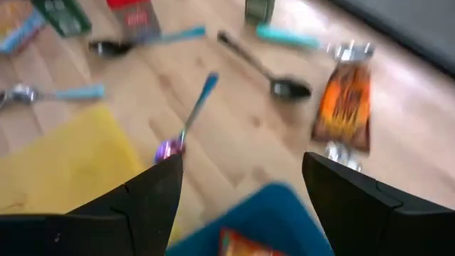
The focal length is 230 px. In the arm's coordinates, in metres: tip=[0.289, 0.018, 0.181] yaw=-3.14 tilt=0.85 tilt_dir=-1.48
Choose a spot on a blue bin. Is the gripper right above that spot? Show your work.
Blue bin: at (271, 217)
Going straight down, the gripper lands at: (250, 215)
Error right in the image ≈ 0.024 m
Error up in the image ≈ -0.003 m
Image right, in the arm's axes = (cos(yaw), sin(yaw)) = (cos(-3.14), sin(-3.14)) = (-1.000, -0.002)
Image up, in the arm's axes = (-sin(yaw), cos(yaw)) = (0.002, -1.000)
Move = error right × image right + error up × image up = 0.024 × (-1.000, -0.002) + (-0.003) × (0.002, -1.000) = (-0.024, 0.003) m
New position = tip + move = (0.289, 0.018) + (-0.024, 0.003) = (0.265, 0.021) m
Distance to move = √((-0.024)² + 0.003²) = 0.024 m
Lined up (within 0.02 m)? 0.024 ≥ 0.02, so no
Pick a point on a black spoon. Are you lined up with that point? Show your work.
Black spoon: at (288, 89)
Going straight down, the gripper lands at: (250, 215)
Error right in the image ≈ 0.062 m
Error up in the image ≈ 0.175 m
Image right, in the arm's axes = (cos(yaw), sin(yaw)) = (cos(-3.14), sin(-3.14)) = (-1.000, -0.002)
Image up, in the arm's axes = (-sin(yaw), cos(yaw)) = (0.002, -1.000)
Move = error right × image right + error up × image up = 0.062 × (-1.000, -0.002) + 0.175 × (0.002, -1.000) = (-0.062, -0.175) m
New position = tip + move = (0.289, 0.018) + (-0.062, -0.175) = (0.227, -0.157) m
Distance to move = √((-0.062)² + (-0.175)²) = 0.186 m
Lined up (within 0.02 m)? 0.186 ≥ 0.02, so no
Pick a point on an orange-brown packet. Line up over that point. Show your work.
Orange-brown packet: at (342, 123)
Going straight down, the gripper lands at: (250, 215)
Error right in the image ≈ 0.130 m
Error up in the image ≈ 0.118 m
Image right, in the arm's axes = (cos(yaw), sin(yaw)) = (cos(-3.14), sin(-3.14)) = (-1.000, -0.002)
Image up, in the arm's axes = (-sin(yaw), cos(yaw)) = (0.002, -1.000)
Move = error right × image right + error up × image up = 0.130 × (-1.000, -0.002) + 0.118 × (0.002, -1.000) = (-0.130, -0.118) m
New position = tip + move = (0.289, 0.018) + (-0.130, -0.118) = (0.159, -0.100) m
Distance to move = √((-0.130)² + (-0.118)²) = 0.176 m
Lined up to begin with (within 0.02 m)? 0.176 ≥ 0.02, so no
